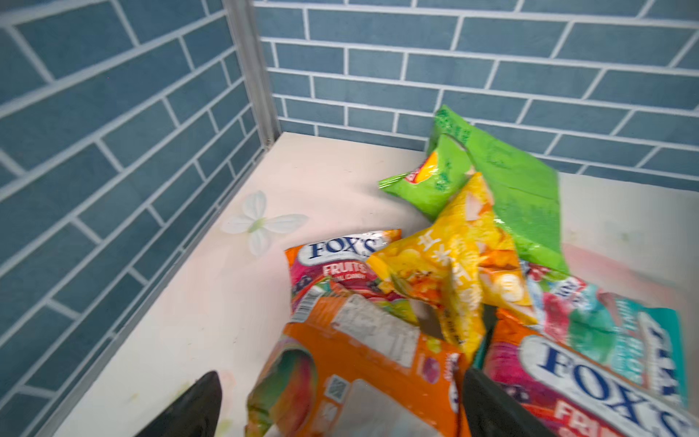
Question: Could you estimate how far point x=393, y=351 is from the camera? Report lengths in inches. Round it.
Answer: 6 in

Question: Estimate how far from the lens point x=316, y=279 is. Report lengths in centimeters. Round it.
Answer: 24 cm

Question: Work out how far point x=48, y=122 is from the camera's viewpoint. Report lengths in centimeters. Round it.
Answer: 21 cm

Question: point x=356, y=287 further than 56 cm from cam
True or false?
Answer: false

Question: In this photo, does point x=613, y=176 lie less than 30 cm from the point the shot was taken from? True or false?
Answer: false

